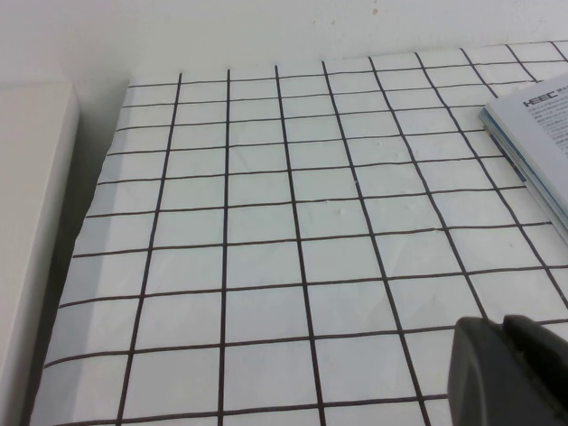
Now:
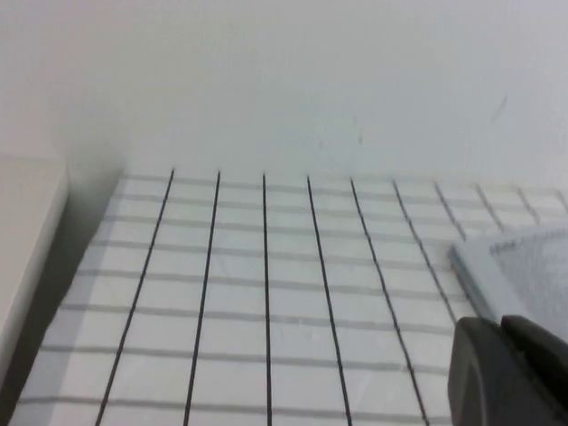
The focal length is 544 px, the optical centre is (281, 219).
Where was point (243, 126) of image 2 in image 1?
[245, 15]
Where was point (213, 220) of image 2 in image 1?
[228, 118]
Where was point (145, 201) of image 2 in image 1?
[156, 109]
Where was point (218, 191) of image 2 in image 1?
[229, 90]
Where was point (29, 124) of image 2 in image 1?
[27, 47]
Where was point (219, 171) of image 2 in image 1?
[229, 70]
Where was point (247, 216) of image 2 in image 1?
[263, 110]
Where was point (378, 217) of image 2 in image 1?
[402, 92]
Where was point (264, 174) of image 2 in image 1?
[276, 66]
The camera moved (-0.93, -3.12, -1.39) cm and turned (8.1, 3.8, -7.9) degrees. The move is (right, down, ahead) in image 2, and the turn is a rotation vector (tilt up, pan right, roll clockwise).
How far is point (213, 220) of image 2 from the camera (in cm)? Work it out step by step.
In image 1: (228, 118)
Lens distortion: small
Without the rotation = (228, 118) rotated by (-8.1, -3.8, 7.9) degrees = (202, 187)
Disparity in y = 187 - 220 = -33 px
Pixels from centre = 187 - 219 = -32 px
Depth = (focal length * move down - pixels from centre * move ahead) / disparity = (544 * (-3.12) - (-32) * (-1.39)) / (-33) = (-1697.28 - 44.48) / (-33) = -1741.76 / (-33) = 52.8 cm
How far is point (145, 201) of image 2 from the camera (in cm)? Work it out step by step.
In image 1: (156, 109)
Lens distortion: small
Without the rotation = (156, 109) rotated by (-8.1, -3.8, 7.9) degrees = (132, 168)
Disparity in y = 168 - 201 = -33 px
Pixels from centre = 168 - 219 = -51 px
Depth = (focal length * move down - pixels from centre * move ahead) / disparity = (544 * (-3.12) - (-51) * (-1.39)) / (-33) = (-1697.28 - 70.89) / (-33) = -1768.17 / (-33) = 53.6 cm
